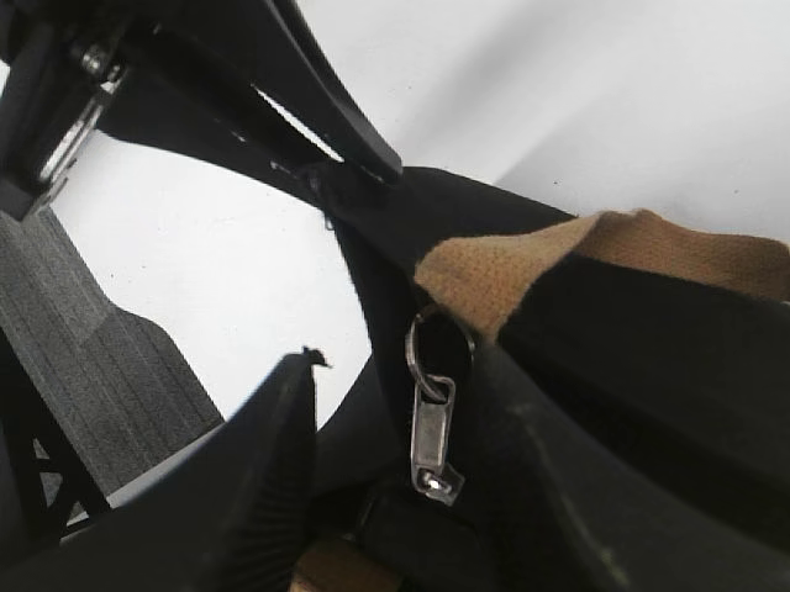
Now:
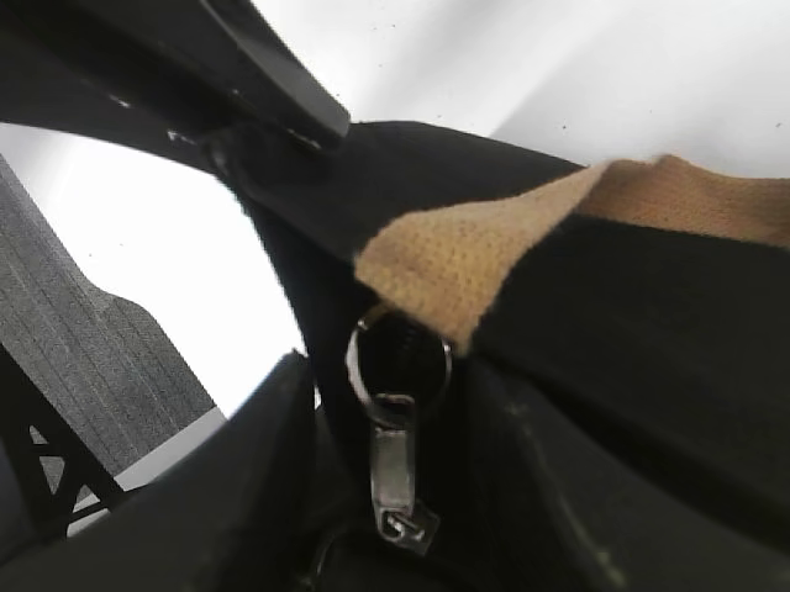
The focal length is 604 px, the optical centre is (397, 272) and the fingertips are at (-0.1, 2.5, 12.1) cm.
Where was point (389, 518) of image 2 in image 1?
[425, 474]
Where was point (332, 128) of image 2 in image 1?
[392, 168]
